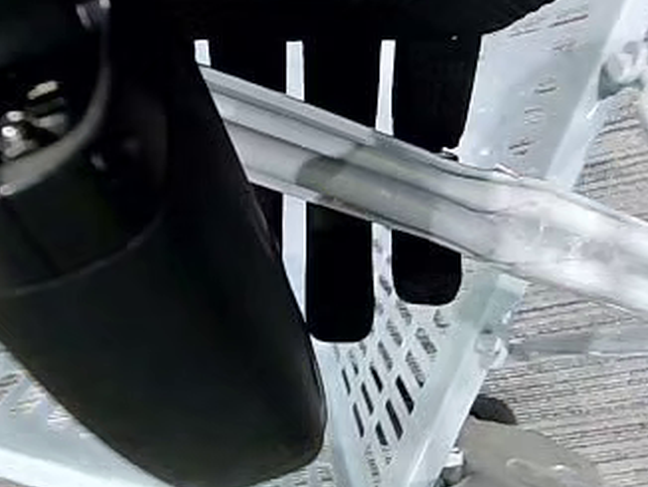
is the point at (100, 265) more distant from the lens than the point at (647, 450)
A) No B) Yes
A
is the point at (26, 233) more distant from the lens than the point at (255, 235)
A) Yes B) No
B
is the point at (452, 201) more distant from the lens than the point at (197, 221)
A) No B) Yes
B
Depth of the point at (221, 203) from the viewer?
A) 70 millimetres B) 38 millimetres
A
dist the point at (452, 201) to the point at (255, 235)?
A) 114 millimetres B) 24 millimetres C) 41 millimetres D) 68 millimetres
C
